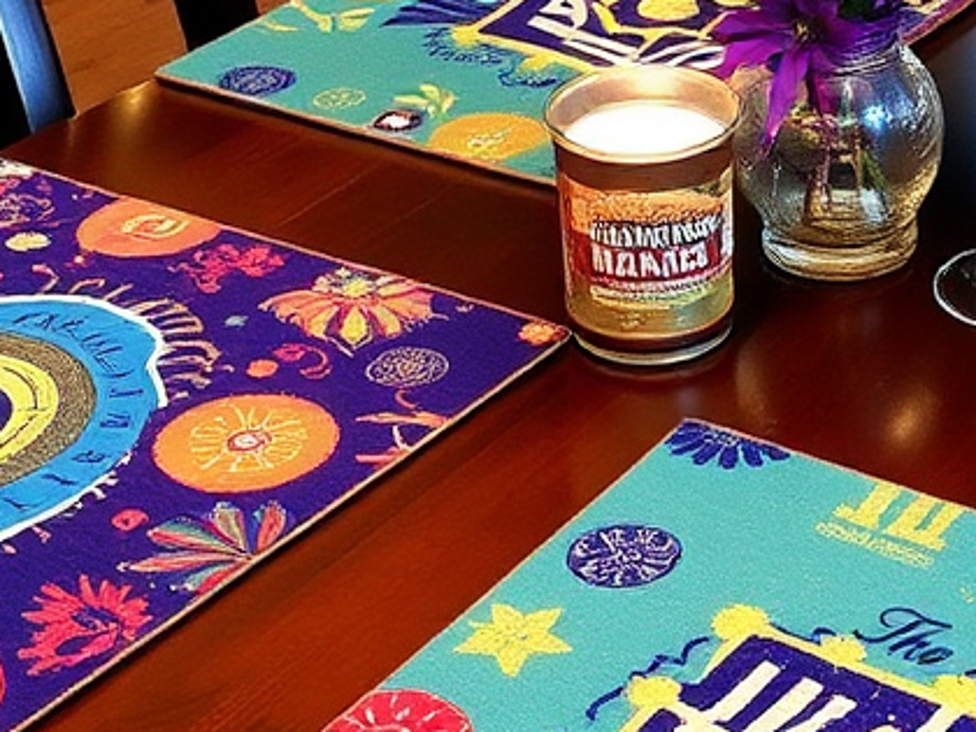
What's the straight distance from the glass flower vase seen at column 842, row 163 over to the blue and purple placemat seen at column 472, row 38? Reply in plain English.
approx 0.34 m
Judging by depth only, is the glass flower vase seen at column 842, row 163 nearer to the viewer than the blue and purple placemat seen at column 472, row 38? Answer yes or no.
Yes.
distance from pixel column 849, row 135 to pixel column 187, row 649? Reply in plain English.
Best guess: 0.40 m.
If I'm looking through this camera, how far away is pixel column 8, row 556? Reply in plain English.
I'd estimate 1.62 m.
